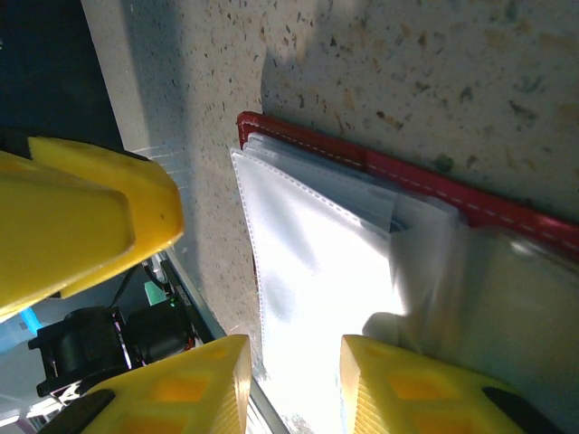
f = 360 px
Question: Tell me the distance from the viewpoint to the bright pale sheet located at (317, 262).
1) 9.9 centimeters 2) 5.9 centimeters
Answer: 1) 9.9 centimeters

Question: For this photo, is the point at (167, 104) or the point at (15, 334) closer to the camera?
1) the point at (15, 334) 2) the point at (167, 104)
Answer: 2) the point at (167, 104)

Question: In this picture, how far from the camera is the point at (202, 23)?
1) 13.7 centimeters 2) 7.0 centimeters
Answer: 1) 13.7 centimeters

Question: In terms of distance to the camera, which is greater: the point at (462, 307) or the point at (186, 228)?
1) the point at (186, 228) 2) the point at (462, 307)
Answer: 1) the point at (186, 228)

